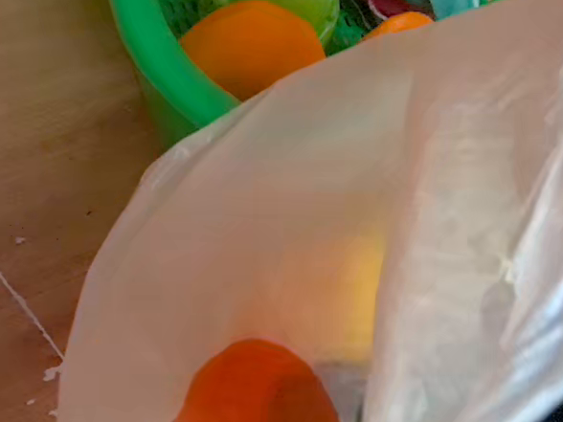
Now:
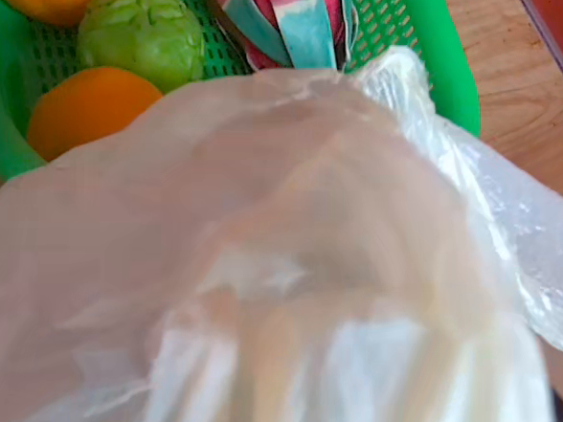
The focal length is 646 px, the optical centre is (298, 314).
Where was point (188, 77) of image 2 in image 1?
[330, 13]
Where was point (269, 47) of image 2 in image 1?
out of view
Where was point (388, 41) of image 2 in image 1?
out of view
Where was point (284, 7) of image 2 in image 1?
out of view
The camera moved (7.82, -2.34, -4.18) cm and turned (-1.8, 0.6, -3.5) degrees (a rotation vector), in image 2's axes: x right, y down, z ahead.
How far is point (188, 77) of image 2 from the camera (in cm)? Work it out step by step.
Same point in image 1: (330, 13)
Lens distortion: small, but non-square pixels can throw off triangulation
Depth: about 33.9 cm
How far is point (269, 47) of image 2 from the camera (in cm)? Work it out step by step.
Same point in image 1: out of view, so can't triangulate
Depth: about 37.8 cm
